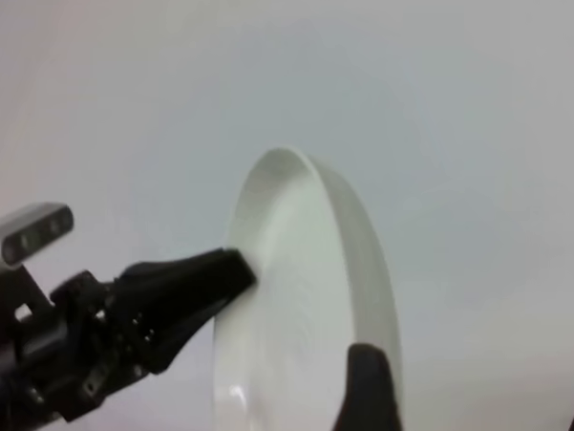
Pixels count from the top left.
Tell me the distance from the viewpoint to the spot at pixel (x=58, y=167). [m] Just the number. 0.869
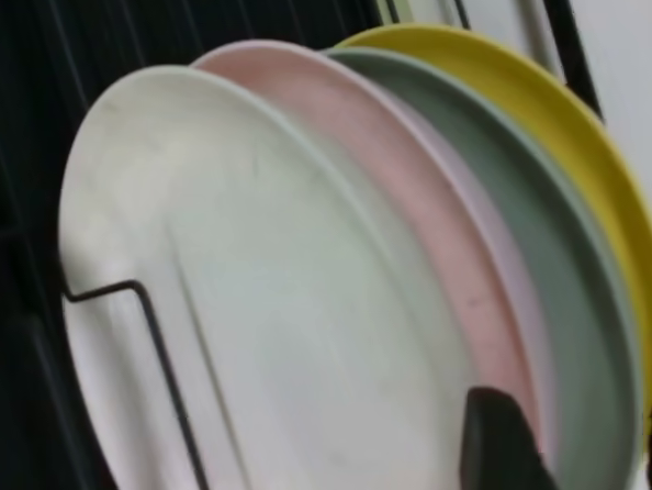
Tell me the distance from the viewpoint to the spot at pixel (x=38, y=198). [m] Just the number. 0.271
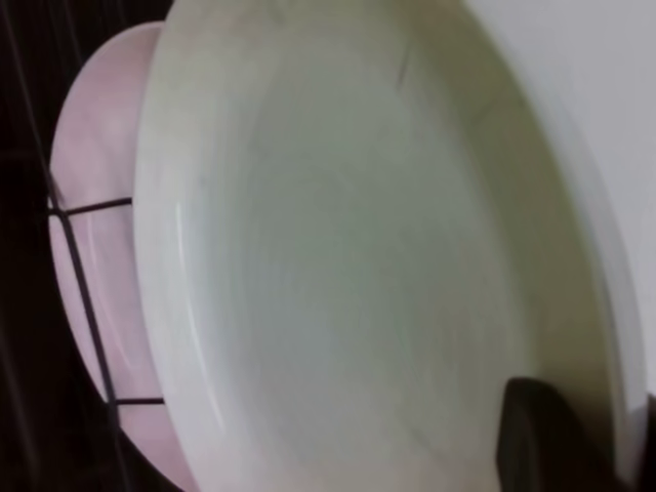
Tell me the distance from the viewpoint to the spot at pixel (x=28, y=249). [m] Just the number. 0.291
